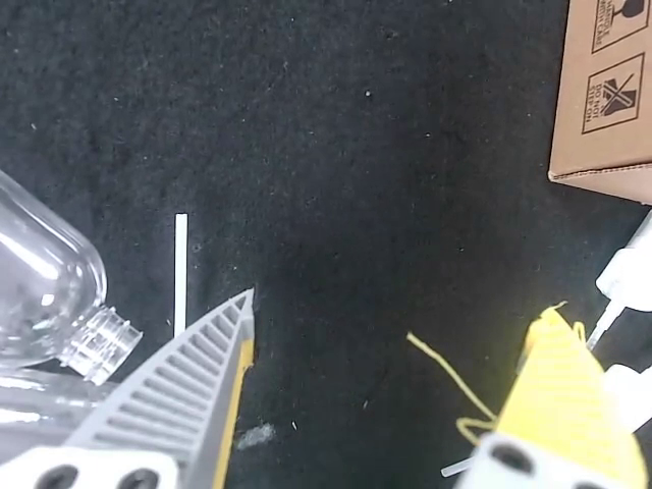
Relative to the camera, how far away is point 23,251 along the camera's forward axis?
154 mm

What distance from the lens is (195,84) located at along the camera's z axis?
0.17 meters

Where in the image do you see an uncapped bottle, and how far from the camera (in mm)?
(45,289), 155 mm

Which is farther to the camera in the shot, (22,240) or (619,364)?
(619,364)

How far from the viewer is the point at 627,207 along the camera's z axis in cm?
21.0

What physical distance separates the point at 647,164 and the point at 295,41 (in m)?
0.13

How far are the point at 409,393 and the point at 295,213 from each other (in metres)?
0.09

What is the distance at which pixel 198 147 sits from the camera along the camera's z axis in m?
0.17

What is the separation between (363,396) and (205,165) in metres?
0.11

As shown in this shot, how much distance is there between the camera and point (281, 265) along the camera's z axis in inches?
7.00

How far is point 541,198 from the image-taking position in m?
0.20

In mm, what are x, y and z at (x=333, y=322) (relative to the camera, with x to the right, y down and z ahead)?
(7, 33, 181)

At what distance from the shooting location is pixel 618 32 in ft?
0.57

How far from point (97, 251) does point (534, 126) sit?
18.4 cm

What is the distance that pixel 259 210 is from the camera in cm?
17.7

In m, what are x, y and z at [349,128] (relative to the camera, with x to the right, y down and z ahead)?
(0.014, -0.044, 0.186)
